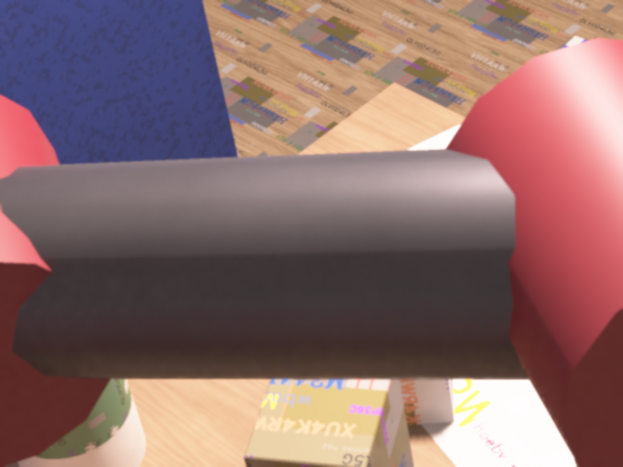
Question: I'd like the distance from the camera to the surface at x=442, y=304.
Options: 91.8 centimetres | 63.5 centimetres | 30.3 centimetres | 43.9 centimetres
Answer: 63.5 centimetres

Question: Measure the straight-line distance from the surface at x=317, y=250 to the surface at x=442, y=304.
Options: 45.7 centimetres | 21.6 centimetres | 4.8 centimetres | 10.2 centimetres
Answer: 4.8 centimetres

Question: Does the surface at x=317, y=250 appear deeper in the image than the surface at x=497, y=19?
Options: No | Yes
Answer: No

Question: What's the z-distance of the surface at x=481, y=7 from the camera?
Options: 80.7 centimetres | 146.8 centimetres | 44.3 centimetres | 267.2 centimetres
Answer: 267.2 centimetres

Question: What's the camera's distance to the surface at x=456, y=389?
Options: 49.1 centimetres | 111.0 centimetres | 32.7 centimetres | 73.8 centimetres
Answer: 111.0 centimetres

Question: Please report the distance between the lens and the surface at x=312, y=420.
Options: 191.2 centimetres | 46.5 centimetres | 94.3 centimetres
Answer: 94.3 centimetres

